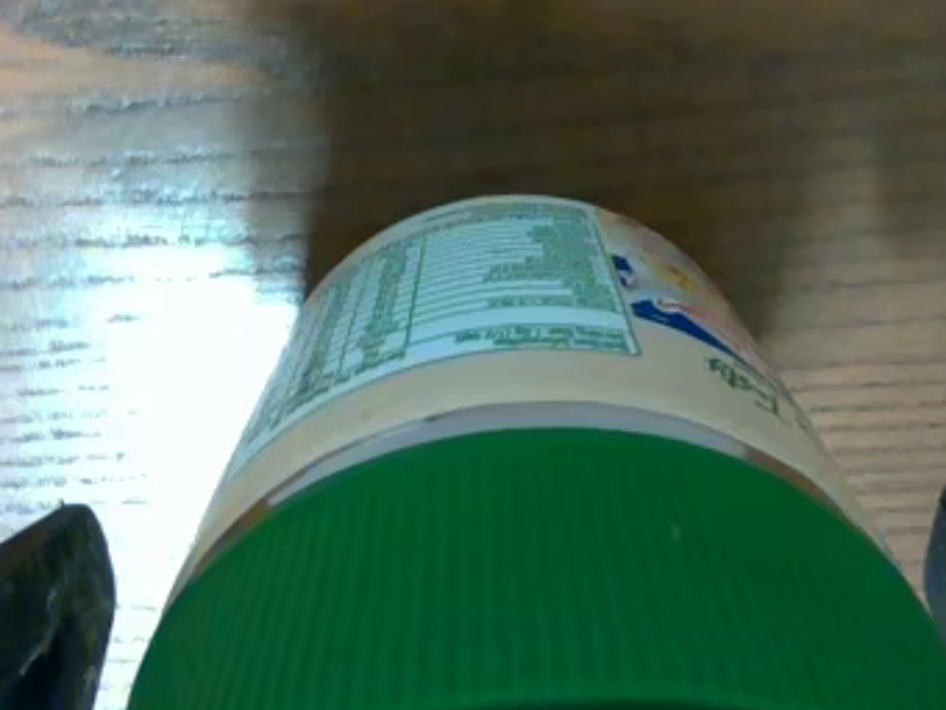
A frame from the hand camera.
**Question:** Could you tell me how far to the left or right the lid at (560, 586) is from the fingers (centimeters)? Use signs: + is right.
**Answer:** 0.4

